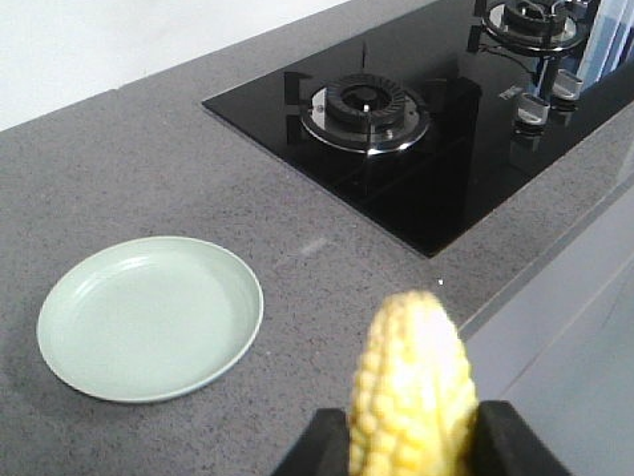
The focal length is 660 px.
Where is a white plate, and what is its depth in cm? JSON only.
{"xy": [152, 318], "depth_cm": 62.1}
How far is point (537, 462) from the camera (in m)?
0.094
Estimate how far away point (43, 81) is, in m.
0.802
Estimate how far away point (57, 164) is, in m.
0.765
